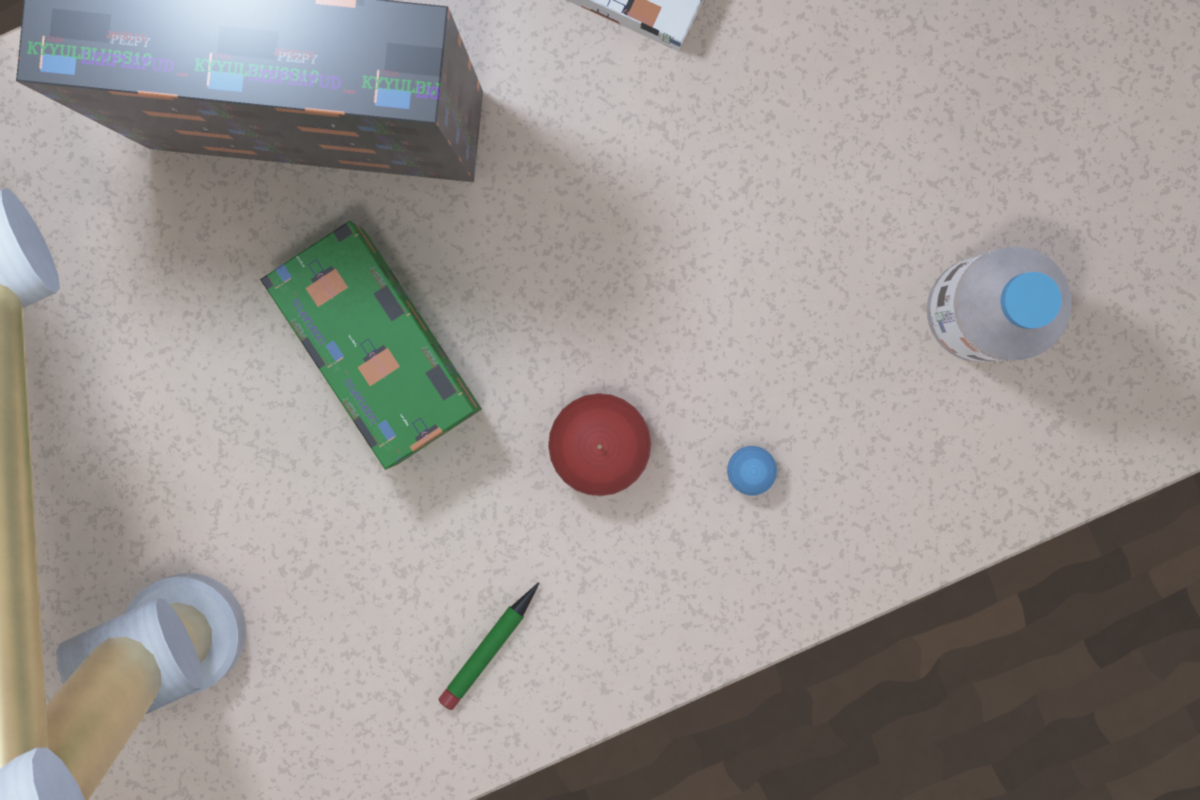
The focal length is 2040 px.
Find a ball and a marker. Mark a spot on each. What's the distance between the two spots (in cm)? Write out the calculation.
Ball: pixel (752, 470), depth: about 121.5 cm
Marker: pixel (486, 651), depth: about 123.5 cm
Gap across the image: about 19.4 cm
Depth gap = 123.5 - 121.5 = 2.0 cm
Straight-line distance = sqrt(gap across the image^2 + depth gap^2) = sqrt(19.4^2 + 2.0^2) = 19.5 cm
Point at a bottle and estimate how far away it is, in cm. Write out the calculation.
Pixel: (999, 305)
Edge pixels: (996, 249), (1001, 359)
Apparent span = sqrt((1001 - 996)^2 + (359 - 249)^2) = 110 px
True span: about 6.1 cm
Distance = focal length * true span / apparent span = 2040 * 6.1 / 110 = 113.1 cm
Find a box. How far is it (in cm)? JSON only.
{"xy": [265, 79], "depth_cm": 95.8}
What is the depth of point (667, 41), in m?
1.225
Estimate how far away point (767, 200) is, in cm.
124.4
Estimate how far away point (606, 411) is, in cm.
119.5
